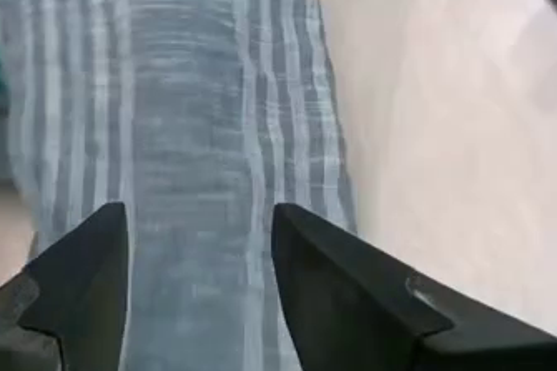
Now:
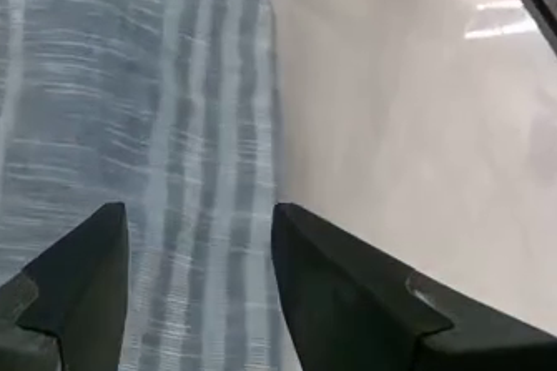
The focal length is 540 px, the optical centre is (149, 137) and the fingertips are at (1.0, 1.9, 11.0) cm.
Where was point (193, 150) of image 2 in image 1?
[273, 113]
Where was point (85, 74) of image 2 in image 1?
[184, 64]
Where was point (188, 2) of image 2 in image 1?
out of view
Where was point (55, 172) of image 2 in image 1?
[173, 143]
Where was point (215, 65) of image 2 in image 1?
[279, 44]
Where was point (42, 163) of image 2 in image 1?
[162, 137]
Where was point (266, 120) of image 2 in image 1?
[324, 84]
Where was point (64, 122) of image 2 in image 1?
[173, 103]
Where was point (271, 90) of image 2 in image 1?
[325, 60]
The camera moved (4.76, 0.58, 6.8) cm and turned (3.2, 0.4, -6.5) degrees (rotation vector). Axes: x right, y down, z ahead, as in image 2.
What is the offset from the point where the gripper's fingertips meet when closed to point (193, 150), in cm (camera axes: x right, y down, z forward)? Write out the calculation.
Same point in image 1: (273, 113)
Lens distortion: small
Without the rotation = (273, 113) rotated by (-3.2, -0.4, 6.5) degrees = (269, 157)
Parallax in x = 269 - 193 = 76 px
Pixels from centre = 269 - 149 = 120 px
Depth = (focal length * move right - pixels from centre * move ahead) / parallax = (540 * 4.76 - 120 * 6.8) / 76 = (2570.4 - 816) / 76 = 1754.4 / 76 = 23.1 cm
Right of the camera = (x - centre x) * depth / focal length = (193 - 149) * 23.1 / 540 = 1.9 cm
Down from the camera = (y - centre y) * depth / focal length = (150 - 137) * 23.1 / 540 = 0.6 cm
From the fingertips = (right, down, depth) - fingertips = (1.9, 0.6, 23.1) - (1.0, 1.9, 11.0) = (0.9, -1.3, 12.1) cm
Between the fingers? no
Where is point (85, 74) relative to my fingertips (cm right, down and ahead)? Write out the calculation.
Same point in image 1: (184, 64)
Lens distortion: small
Without the rotation = (184, 64) rotated by (-3.2, -0.4, 6.5) degrees = (186, 99)
Parallax in x = 186 - 85 = 101 px
Pixels from centre = 186 - 149 = 37 px
Depth = (focal length * move right - pixels from centre * move ahead) / parallax = (540 * 4.76 - 37 * 6.8) / 101 = (2570.4 - 251.6) / 101 = 2318.8 / 101 = 23.0 cm
Right of the camera = (x - centre x) * depth / focal length = (85 - 149) * 23.0 / 540 = -2.7 cm
Down from the camera = (y - centre y) * depth / focal length = (74 - 137) * 23.0 / 540 = -2.7 cm
From the fingertips = (right, down, depth) - fingertips = (-2.7, -2.7, 23.0) - (1.0, 1.9, 11.0) = (-3.7, -4.6, 12.0) cm
Between the fingers? no
